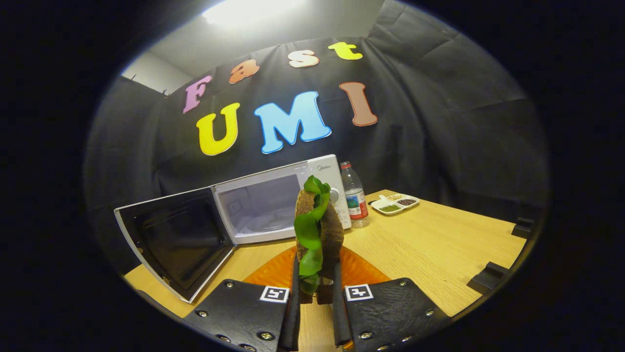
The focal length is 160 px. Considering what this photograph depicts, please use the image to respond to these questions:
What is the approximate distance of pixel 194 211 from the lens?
0.969 feet

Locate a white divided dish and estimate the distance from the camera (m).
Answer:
(394, 203), 0.507 m

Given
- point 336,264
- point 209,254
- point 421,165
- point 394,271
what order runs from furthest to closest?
point 421,165
point 209,254
point 394,271
point 336,264

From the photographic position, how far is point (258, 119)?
28.00 inches

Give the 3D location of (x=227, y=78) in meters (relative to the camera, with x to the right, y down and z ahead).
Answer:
(-0.599, -0.792, 0.718)

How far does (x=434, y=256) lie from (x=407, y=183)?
63.4 cm

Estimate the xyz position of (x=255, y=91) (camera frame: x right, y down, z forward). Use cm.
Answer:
(-34.7, -58.3, 71.2)

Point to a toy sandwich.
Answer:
[317,230]

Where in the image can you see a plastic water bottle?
(355, 195)

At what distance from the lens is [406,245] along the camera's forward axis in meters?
0.27

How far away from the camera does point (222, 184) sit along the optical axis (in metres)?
0.41

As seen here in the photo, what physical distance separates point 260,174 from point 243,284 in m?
0.37

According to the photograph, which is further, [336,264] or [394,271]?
[394,271]

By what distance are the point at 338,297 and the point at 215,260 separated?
39.5 centimetres

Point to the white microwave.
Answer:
(273, 205)

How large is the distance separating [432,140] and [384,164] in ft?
1.00

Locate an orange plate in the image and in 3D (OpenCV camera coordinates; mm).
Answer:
(359,269), at (29, 67, 91)

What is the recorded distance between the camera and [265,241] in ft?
1.57

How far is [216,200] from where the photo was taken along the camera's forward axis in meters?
0.41

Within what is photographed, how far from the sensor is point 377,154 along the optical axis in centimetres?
74.3

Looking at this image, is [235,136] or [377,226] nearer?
[377,226]

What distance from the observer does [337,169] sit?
0.41 meters
